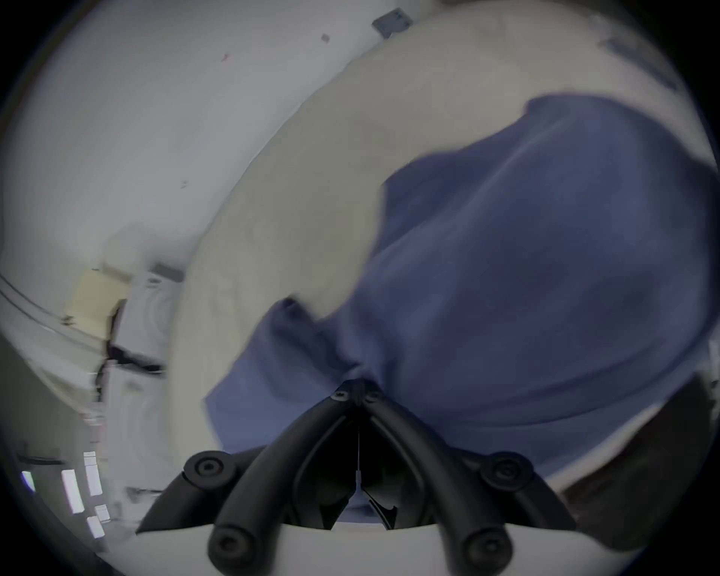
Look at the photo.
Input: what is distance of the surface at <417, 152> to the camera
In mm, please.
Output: roughly 162 millimeters
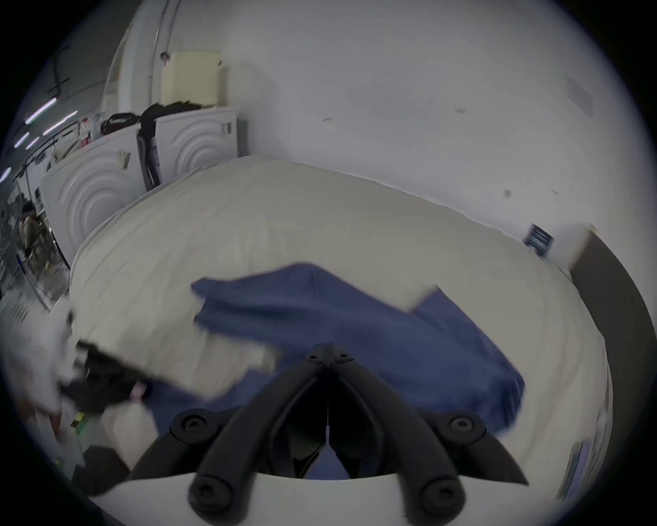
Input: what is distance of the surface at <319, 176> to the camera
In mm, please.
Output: roughly 757 millimeters
